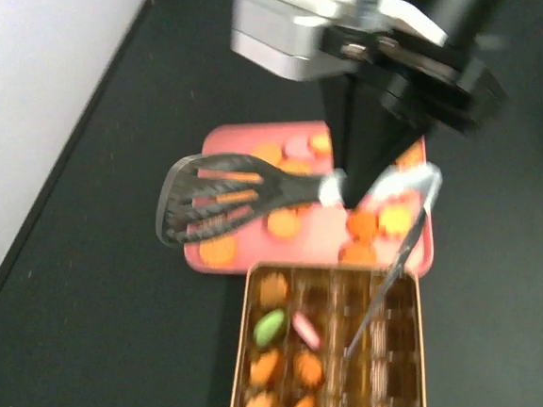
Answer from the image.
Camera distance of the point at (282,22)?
The distance from the camera to the point at (282,22) is 153 mm.
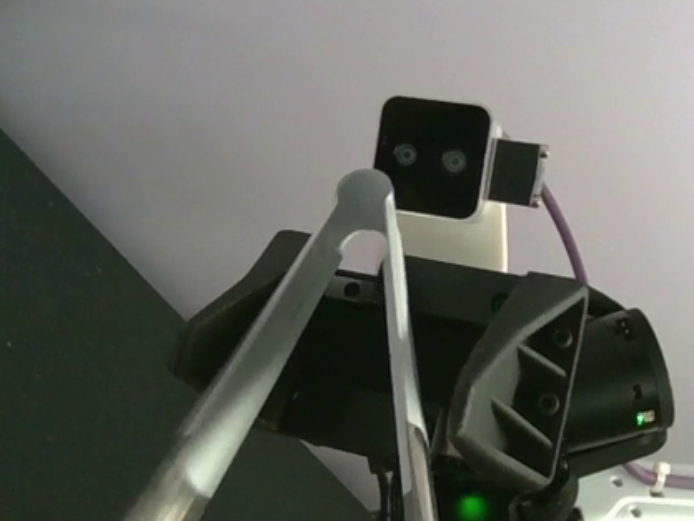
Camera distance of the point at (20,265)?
The distance from the camera to the point at (20,265) is 668 mm.
